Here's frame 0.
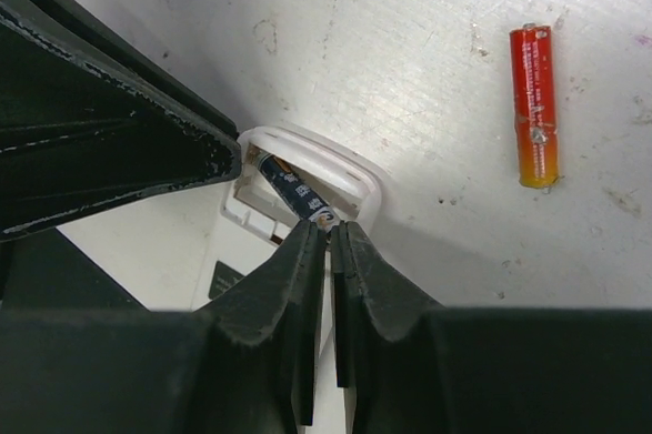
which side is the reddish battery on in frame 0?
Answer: Right.
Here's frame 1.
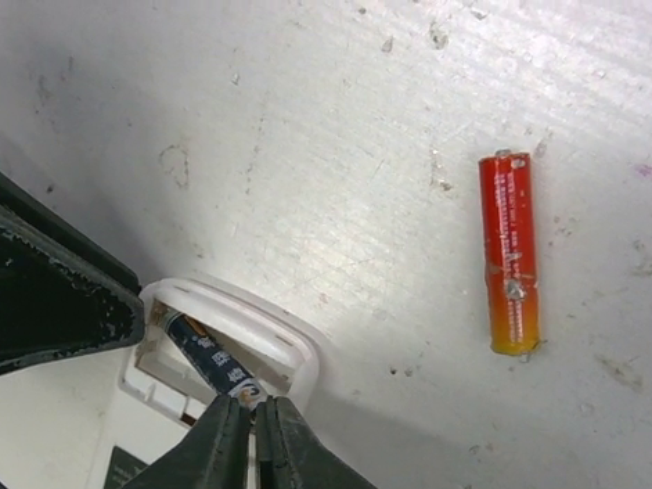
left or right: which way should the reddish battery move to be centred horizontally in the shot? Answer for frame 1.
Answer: Left.
